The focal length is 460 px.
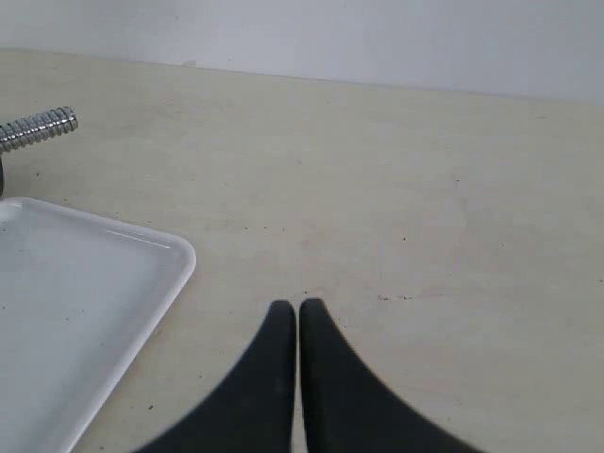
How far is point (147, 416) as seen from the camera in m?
0.270

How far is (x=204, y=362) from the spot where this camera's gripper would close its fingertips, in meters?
0.202

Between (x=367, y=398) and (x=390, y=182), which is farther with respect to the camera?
(x=390, y=182)

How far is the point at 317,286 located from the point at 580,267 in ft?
0.735

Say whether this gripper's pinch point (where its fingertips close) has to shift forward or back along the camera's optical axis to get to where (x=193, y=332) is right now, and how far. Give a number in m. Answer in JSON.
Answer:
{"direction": "forward", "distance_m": 0.197}

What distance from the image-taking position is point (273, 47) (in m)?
0.642

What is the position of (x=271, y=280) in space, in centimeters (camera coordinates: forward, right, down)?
(35.9, -2.3, 5.9)

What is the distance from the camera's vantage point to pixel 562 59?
59.0 cm

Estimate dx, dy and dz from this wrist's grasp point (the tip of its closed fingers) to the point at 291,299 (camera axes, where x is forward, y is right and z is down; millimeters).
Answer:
(224, -9, 37)

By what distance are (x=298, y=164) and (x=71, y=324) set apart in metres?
0.264

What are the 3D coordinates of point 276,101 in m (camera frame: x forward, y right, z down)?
(0.614, -0.032, -0.136)

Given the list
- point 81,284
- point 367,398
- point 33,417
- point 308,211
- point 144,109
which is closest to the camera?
point 367,398

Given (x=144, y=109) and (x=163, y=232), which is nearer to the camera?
(x=163, y=232)

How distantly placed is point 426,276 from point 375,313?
0.061m

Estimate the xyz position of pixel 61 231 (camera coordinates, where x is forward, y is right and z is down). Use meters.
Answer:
(0.385, -0.196, 0.022)

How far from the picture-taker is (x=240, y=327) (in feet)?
1.058

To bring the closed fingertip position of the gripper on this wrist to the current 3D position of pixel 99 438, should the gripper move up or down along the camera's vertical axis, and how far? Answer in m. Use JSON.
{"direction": "down", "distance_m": 0.095}

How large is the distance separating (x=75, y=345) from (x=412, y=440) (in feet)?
0.977

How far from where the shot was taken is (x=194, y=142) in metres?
0.514

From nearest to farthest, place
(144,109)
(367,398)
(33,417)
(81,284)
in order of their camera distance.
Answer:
1. (367,398)
2. (33,417)
3. (81,284)
4. (144,109)

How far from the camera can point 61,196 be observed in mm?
421

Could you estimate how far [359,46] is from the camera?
2.037ft

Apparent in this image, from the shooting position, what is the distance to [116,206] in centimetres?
41.7

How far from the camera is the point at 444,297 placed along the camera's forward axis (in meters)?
0.357

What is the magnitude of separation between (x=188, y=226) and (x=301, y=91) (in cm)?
31.5

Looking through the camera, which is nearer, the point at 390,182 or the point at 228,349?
the point at 228,349

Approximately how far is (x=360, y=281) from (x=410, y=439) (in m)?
0.305
